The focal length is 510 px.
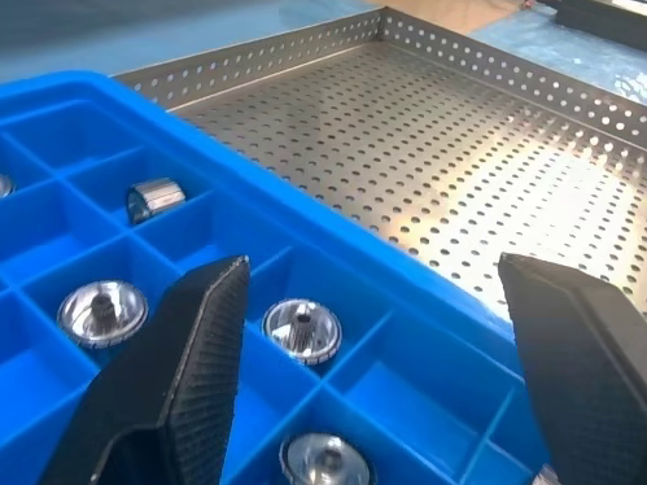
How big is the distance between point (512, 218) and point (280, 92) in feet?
0.77

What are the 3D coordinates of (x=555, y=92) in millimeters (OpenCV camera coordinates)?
(247, -160, 531)

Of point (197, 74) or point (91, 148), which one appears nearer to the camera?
point (91, 148)

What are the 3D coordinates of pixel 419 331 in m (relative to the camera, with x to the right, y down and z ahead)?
(0.041, 0.038, 0.215)

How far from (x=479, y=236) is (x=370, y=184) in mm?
84

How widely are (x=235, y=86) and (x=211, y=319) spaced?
1.346 feet

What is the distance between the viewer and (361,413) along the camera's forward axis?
18.0 centimetres

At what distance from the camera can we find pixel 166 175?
27.8 centimetres

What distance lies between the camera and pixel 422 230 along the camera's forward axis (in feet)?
1.10

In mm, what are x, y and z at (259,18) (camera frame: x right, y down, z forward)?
(-77, -273, 606)

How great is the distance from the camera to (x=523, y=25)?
786 mm

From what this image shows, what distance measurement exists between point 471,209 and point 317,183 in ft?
0.37

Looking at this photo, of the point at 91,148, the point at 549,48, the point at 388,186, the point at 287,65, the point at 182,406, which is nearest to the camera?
the point at 182,406

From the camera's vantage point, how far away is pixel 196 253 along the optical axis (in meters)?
0.27

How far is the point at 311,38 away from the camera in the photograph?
1.682 ft

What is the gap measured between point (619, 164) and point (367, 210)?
0.27 metres

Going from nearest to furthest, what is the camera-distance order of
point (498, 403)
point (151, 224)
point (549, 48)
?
point (498, 403) < point (151, 224) < point (549, 48)

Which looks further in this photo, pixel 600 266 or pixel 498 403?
pixel 600 266

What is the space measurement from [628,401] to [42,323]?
7.47 inches

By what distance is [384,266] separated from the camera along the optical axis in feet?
0.71

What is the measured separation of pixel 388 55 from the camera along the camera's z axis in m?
0.59

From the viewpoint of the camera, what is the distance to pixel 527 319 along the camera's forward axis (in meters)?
0.09

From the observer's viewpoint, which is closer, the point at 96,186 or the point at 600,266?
the point at 96,186
